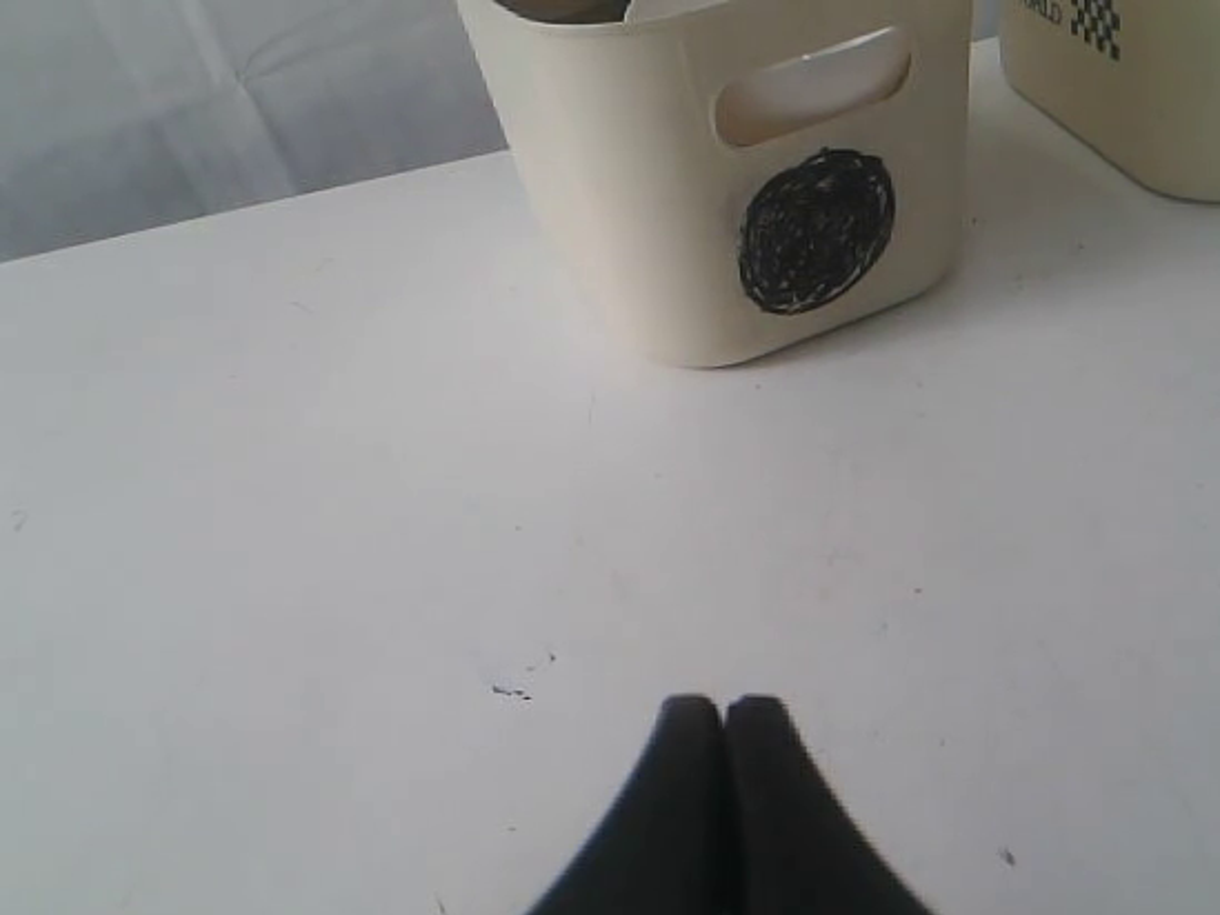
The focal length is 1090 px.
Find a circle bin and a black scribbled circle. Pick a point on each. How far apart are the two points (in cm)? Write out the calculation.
Circle bin: at (727, 232), depth ≈ 41.6 cm
Black scribbled circle: at (816, 227), depth ≈ 43.0 cm
Gap in the image plane ≈ 3.5 cm
Depth gap = 43.0 - 41.6 = 1.4 cm
Total distance = √(gap in the image plane² + depth gap²) = √(3.5² + 1.4²) = 3.8 cm
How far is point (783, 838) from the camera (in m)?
0.086
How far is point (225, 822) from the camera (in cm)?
32.0
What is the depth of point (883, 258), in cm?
45.5
